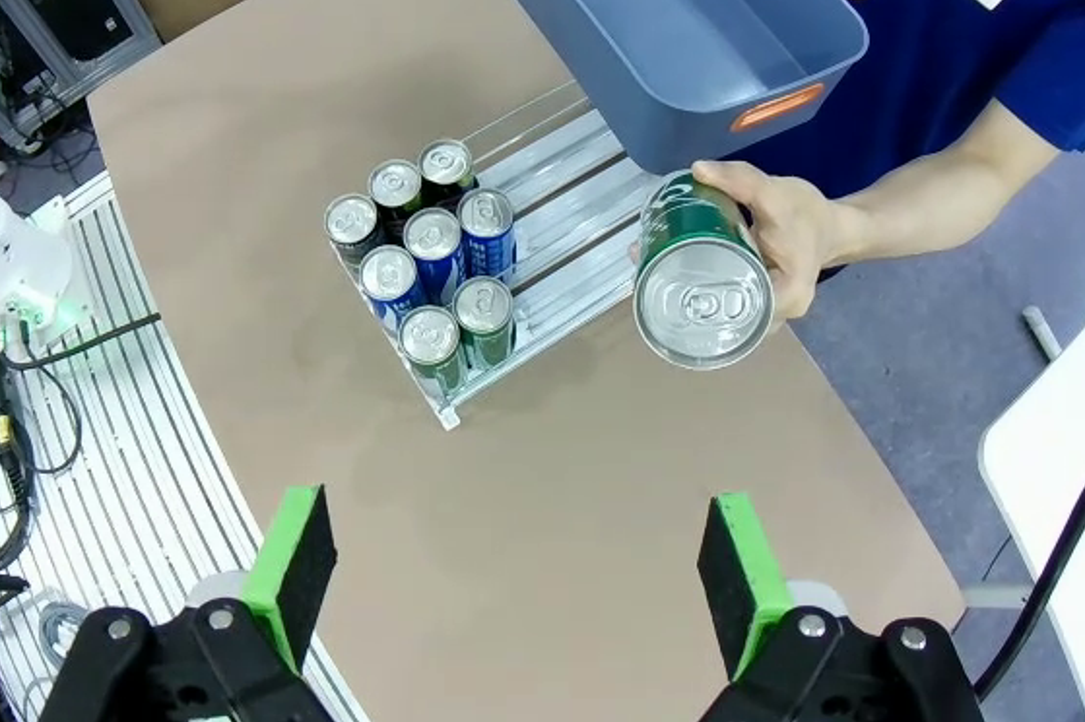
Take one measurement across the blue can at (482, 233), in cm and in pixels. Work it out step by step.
Actual size ≈ 4.4 cm
Edges: (464, 235), (512, 232)
Size in the image = sqrt((512 - 464)^2 + (235 - 232)^2) = 48 px
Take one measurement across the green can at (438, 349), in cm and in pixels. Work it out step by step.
Actual size ≈ 4.6 cm
Edges: (410, 363), (459, 339)
Size in the image = sqrt((459 - 410)^2 + (363 - 339)^2) = 55 px
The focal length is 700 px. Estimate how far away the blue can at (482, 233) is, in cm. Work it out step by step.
Depth = focal length * actual size / size in the image = 700 * 4.4 / 48 = 64.2 cm
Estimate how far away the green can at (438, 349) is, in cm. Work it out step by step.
Depth = focal length * actual size / size in the image = 700 * 4.6 / 55 = 58.5 cm
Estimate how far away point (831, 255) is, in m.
0.380
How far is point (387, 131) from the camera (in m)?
0.826
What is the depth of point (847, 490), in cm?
66.9
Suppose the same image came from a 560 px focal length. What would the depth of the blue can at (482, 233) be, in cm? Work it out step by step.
Depth = focal length * actual size / size in the image = 560 * 4.4 / 48 = 51.3 cm
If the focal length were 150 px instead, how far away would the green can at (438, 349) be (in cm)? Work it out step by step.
Depth = focal length * actual size / size in the image = 150 * 4.6 / 55 = 12.5 cm
